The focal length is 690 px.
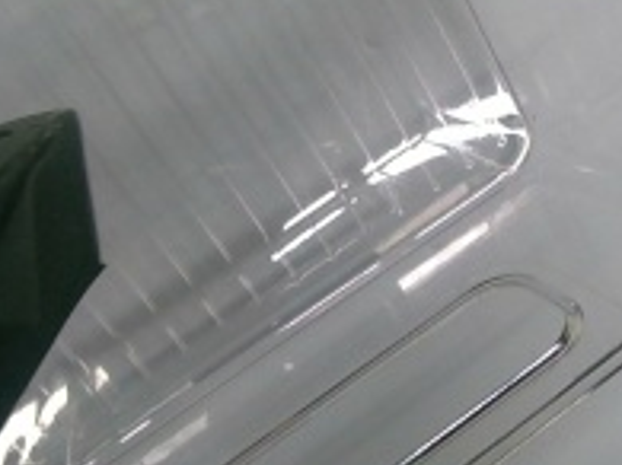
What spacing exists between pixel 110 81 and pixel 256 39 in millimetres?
33

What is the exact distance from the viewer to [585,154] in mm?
184

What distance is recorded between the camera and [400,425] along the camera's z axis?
192 mm

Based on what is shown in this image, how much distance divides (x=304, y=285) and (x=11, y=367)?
3.96 inches

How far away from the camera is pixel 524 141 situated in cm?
17.8

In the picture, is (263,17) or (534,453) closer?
(263,17)

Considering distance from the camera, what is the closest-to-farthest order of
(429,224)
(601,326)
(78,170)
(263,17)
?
(78,170) → (263,17) → (429,224) → (601,326)

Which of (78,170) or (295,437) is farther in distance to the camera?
(295,437)

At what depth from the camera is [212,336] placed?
0.172 metres

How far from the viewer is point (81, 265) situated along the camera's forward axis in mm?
97

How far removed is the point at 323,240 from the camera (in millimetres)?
172

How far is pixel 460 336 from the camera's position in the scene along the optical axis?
189 millimetres

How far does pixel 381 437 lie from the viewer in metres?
0.191

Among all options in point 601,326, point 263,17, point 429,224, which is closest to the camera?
point 263,17

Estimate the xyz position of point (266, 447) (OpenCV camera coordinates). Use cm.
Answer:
(-1.1, 5.5, 18.4)

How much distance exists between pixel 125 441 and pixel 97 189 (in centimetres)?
6.3

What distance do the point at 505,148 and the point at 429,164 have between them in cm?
2.2

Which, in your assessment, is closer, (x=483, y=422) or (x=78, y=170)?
(x=78, y=170)

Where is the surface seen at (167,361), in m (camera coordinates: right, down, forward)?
(-0.034, 0.031, 0.171)

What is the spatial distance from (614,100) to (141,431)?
150 millimetres

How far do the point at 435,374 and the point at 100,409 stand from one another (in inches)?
3.39

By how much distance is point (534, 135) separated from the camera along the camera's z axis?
0.179 metres

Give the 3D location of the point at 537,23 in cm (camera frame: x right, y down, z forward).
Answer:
(5.8, -5.3, 17.1)
